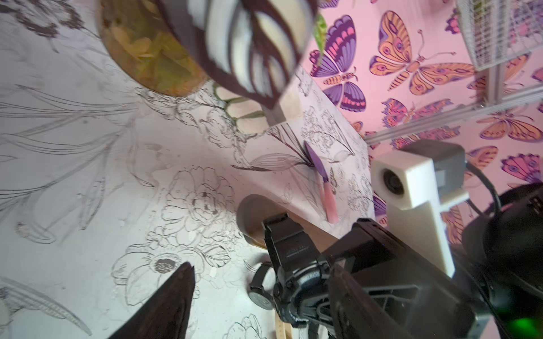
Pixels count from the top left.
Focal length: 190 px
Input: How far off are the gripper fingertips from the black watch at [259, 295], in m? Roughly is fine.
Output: 0.22 m
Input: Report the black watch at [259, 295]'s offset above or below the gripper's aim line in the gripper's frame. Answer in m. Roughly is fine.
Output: 0.19 m down
